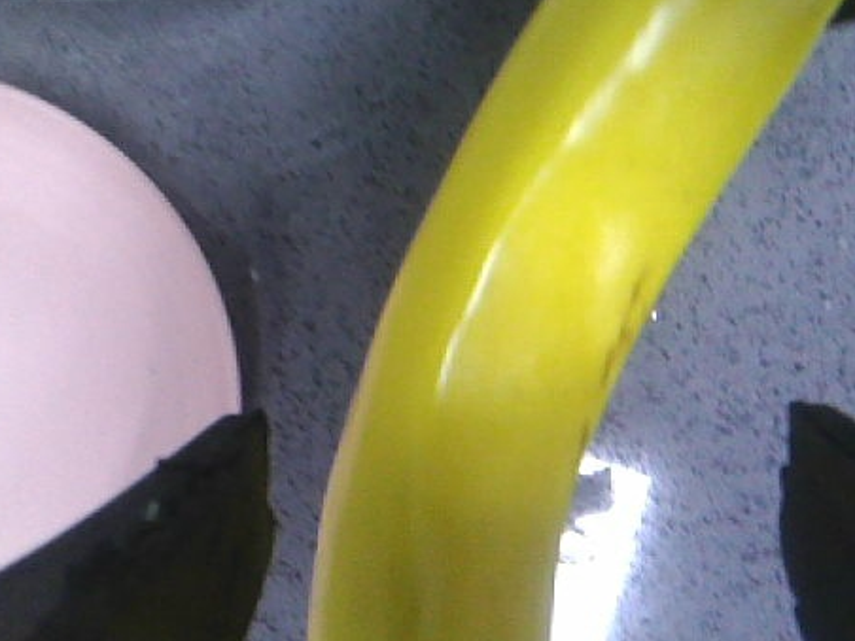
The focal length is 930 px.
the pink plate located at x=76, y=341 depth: 26.0 cm
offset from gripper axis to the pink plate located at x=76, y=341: 12.2 cm to the left, 4.2 cm down
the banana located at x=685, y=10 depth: 13.4 cm
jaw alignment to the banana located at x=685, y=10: 2.4 cm to the right, 5.8 cm up
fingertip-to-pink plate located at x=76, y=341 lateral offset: 12.2 cm to the left
